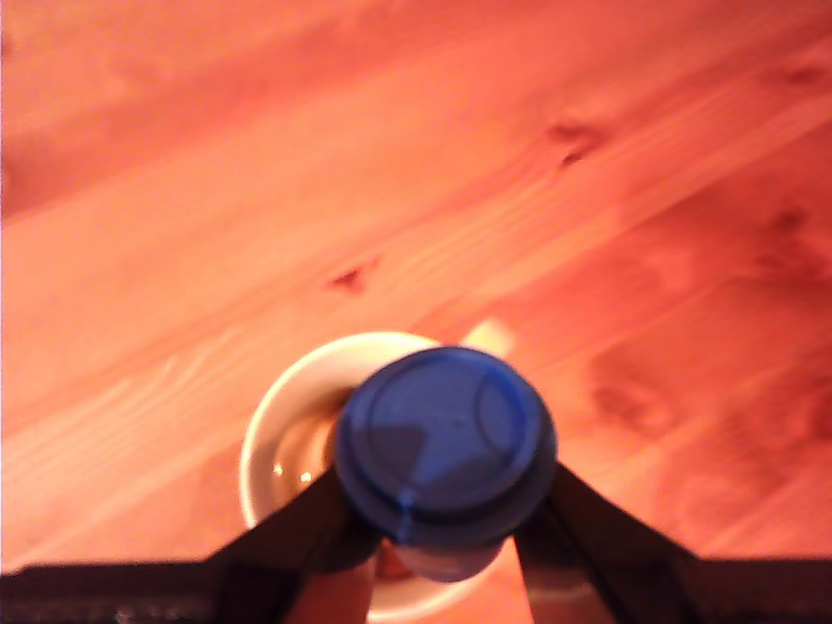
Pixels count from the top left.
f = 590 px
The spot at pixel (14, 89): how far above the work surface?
approx. 0.0cm
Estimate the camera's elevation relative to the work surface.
approx. 24.8cm
